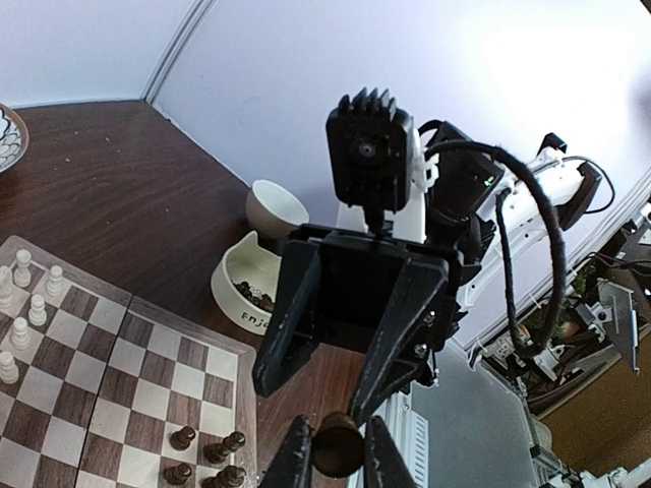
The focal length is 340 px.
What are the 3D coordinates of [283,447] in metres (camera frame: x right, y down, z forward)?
(-0.013, 0.047, 0.074)

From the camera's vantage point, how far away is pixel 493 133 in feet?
2.02

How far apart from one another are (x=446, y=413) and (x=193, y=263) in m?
0.48

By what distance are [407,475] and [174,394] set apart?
25.2 cm

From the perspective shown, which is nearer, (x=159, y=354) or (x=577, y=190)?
(x=159, y=354)

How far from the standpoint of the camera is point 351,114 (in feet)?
0.43

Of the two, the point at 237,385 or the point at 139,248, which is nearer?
the point at 237,385

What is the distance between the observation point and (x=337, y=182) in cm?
16.0

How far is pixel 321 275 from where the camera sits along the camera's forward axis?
183mm

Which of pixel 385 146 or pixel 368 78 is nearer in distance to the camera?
pixel 385 146

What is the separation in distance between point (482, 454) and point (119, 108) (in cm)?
96.1

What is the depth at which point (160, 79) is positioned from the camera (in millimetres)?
676

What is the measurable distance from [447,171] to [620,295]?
776mm

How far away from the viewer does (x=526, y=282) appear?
2.322 ft

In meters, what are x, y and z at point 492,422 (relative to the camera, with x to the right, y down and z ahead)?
(0.334, 0.356, 0.614)

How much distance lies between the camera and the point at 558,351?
112.4cm

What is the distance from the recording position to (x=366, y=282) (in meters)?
0.18

